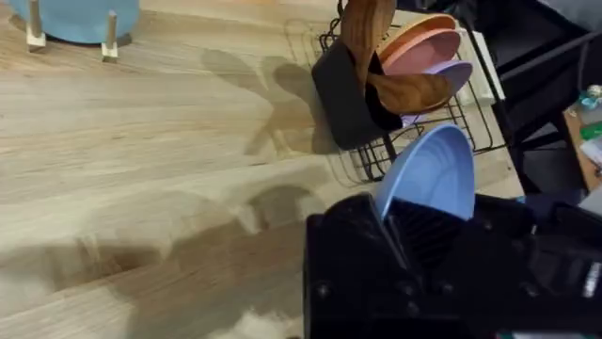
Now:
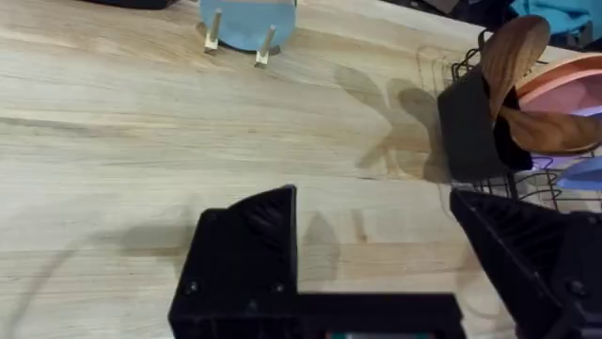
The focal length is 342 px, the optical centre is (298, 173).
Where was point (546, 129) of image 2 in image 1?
[407, 90]
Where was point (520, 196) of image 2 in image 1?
[399, 151]
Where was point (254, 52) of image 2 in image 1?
[98, 44]
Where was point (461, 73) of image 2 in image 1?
[329, 44]
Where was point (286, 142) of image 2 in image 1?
[161, 143]
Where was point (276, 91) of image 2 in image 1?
[136, 87]
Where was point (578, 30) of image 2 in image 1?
out of view
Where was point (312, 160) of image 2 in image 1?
[196, 157]
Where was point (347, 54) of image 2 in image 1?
[212, 35]
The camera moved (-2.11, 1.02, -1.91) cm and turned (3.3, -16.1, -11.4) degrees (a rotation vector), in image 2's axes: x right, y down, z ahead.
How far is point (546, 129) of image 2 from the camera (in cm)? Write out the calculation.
In image 1: (407, 90)
Lens distortion: small
Corrected for the turn = (407, 90) rotated by (-3.3, 16.1, 11.4) degrees = (539, 136)
Parallax in x = 539 − 546 = -7 px, too small to triangulate
Depth ≈ 35.9 cm
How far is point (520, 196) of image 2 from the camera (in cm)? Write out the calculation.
In image 1: (399, 151)
Lens distortion: small
Corrected for the turn = (399, 151) rotated by (-3.3, 16.1, 11.4) degrees = (516, 203)
Parallax in y = 203 − 196 = 7 px, too small to triangulate
Depth ≈ 59.3 cm
